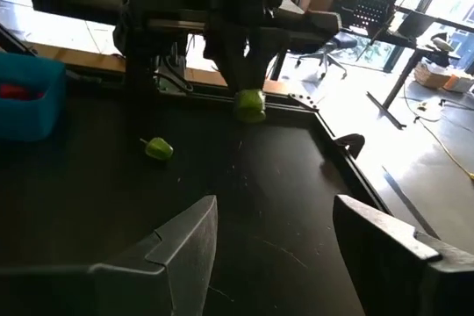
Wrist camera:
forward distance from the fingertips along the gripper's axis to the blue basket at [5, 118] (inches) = 9.6
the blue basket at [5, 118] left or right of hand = left
